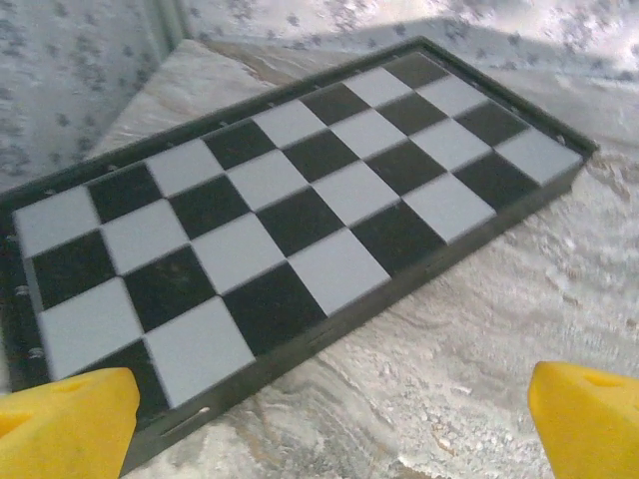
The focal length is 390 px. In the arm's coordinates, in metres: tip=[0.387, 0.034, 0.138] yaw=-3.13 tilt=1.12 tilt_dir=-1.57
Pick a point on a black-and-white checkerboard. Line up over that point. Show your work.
Black-and-white checkerboard: at (290, 210)
Where the gripper would land: (328, 469)
Error right in the image ≈ -0.023 m
Error up in the image ≈ 0.129 m
Image right, in the arm's axes = (cos(yaw), sin(yaw)) = (cos(-3.13), sin(-3.13)) = (-1.000, -0.012)
Image up, in the arm's axes = (-sin(yaw), cos(yaw)) = (0.012, -1.000)
Move = error right · image right + error up · image up = -0.023 · (-1.000, -0.012) + 0.129 · (0.012, -1.000) = (0.025, -0.129) m
Target = tip + move = (0.387, 0.034) + (0.025, -0.129) = (0.412, -0.095) m
Distance to move = √(0.025² + (-0.129)²) = 0.131 m
Lined up to begin with (within 0.02 m)? 0.131 ≥ 0.02, so no
